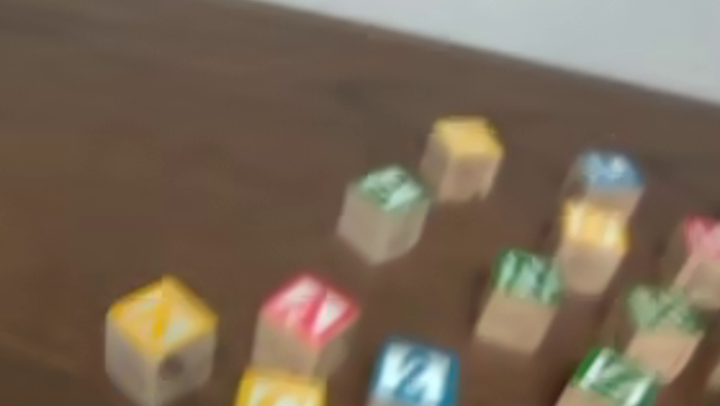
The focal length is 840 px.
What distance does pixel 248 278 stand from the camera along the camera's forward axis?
1.232 ft

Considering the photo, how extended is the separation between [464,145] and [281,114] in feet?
0.37

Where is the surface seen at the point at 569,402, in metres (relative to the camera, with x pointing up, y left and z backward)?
(-0.079, -0.082, -0.326)

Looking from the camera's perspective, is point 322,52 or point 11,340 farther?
point 322,52

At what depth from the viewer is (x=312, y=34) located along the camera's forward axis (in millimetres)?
576

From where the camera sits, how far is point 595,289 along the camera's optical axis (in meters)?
0.41

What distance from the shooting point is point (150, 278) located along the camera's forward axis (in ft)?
1.19

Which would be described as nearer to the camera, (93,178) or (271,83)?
(93,178)

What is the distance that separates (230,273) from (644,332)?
0.18m

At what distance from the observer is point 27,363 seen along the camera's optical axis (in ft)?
1.03

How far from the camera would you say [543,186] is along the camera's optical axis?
482mm

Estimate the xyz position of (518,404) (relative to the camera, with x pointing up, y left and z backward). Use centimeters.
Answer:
(-8.5, -6.6, -34.8)

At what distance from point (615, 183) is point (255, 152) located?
0.19 m

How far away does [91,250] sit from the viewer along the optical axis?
36.9 cm

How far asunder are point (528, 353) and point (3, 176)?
0.26m

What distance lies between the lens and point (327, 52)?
56.0 centimetres

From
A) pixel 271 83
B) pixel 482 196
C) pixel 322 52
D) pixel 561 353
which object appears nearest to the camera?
pixel 561 353

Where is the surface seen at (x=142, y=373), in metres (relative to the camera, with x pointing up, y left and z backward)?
(-0.063, 0.080, -0.301)

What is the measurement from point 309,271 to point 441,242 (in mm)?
75

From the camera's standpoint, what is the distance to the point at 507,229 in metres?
0.44

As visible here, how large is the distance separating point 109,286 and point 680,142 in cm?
38.2

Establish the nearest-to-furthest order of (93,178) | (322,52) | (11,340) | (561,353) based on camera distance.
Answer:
(11,340) → (561,353) → (93,178) → (322,52)
